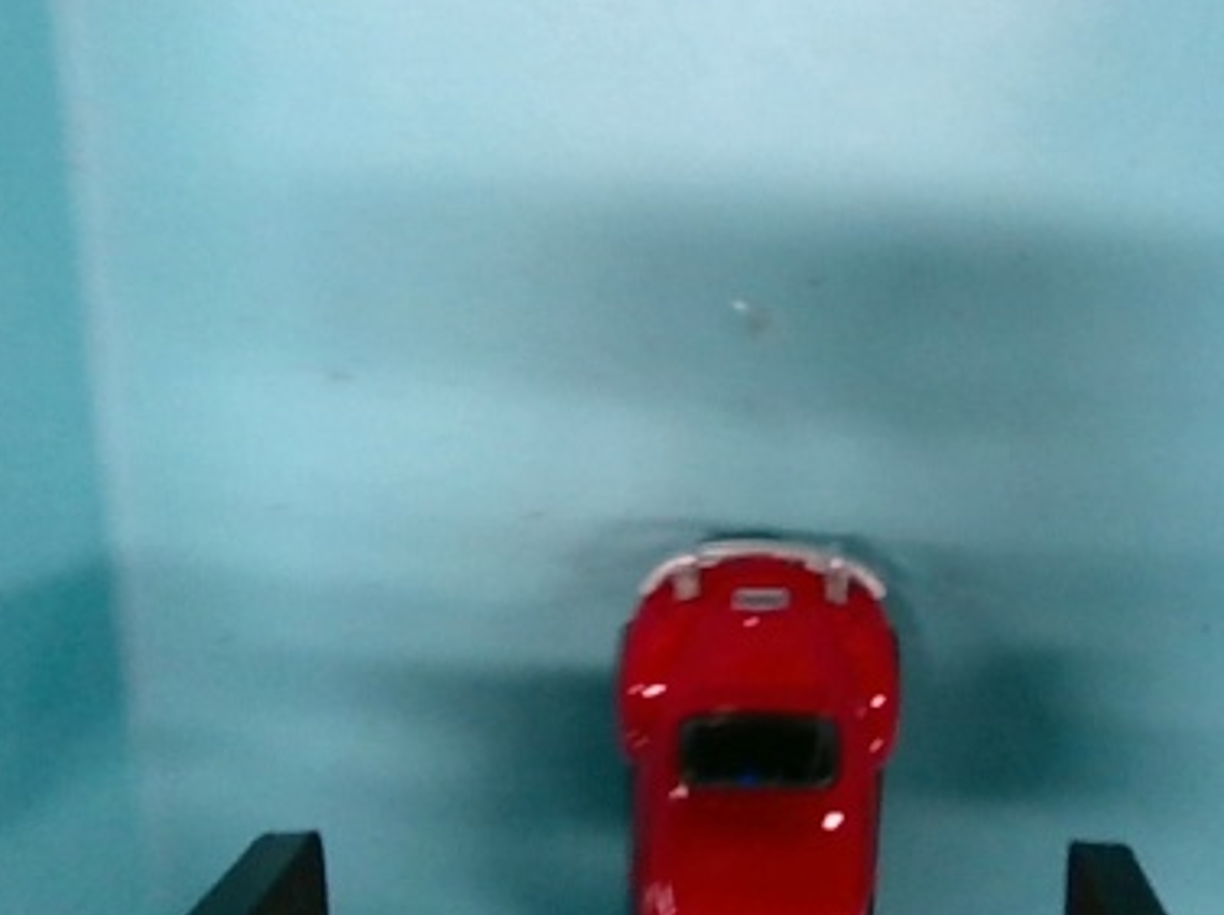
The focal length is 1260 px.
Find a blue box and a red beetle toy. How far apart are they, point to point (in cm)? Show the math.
Blue box: pixel (719, 154), depth ≈ 19.8 cm
Red beetle toy: pixel (751, 861), depth ≈ 19.2 cm
Gap in the image plane ≈ 11.0 cm
Depth gap = 19.8 - 19.2 = 0.6 cm
Straight-line distance = sqrt(gap in the image plane^2 + depth gap^2) = sqrt(11.0^2 + 0.6^2) = 11.0 cm
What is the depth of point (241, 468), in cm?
21.2
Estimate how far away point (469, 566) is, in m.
0.218
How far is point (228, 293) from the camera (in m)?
0.203
